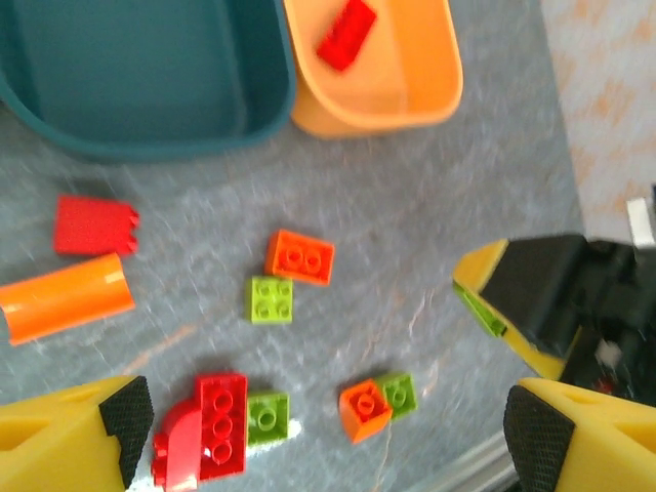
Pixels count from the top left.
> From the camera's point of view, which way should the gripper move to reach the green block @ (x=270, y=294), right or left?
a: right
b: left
b: left
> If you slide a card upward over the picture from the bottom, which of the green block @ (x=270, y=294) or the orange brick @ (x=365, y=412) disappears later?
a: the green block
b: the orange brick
a: the green block
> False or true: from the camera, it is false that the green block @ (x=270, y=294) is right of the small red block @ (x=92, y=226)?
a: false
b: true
a: false
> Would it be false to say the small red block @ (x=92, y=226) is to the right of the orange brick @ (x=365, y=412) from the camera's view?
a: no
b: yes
b: yes
